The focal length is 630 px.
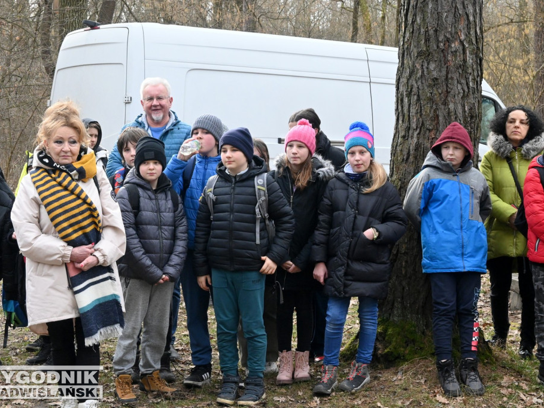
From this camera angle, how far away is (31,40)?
1272 centimetres

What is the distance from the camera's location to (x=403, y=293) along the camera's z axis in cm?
498

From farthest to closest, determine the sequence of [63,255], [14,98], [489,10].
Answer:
[489,10] → [14,98] → [63,255]

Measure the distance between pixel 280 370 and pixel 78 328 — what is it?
1.62m

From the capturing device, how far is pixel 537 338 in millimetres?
4613

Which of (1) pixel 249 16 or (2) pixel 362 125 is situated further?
(1) pixel 249 16

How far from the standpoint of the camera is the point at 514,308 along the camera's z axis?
706cm

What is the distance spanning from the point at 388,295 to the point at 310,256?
0.83 meters

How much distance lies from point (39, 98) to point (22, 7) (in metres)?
1.71

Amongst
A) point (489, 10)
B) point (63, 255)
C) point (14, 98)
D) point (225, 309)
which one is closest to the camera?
point (63, 255)

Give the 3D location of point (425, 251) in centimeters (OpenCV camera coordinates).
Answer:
(111, 34, 456)

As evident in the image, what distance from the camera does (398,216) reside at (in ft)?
14.9

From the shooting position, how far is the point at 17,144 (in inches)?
515

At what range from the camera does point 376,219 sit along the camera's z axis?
14.9ft

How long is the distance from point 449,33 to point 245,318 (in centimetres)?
264

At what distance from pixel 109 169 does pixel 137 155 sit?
0.91 meters

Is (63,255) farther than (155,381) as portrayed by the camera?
No

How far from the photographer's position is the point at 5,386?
478 centimetres

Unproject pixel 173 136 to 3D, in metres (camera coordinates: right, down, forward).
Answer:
(-0.79, -0.55, 5.11)

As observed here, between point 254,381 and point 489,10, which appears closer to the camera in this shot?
point 254,381

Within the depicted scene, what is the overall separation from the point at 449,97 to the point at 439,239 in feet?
3.82

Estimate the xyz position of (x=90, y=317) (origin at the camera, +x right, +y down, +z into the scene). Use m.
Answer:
(-1.10, 0.69, 3.86)

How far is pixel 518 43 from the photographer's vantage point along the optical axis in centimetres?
1494
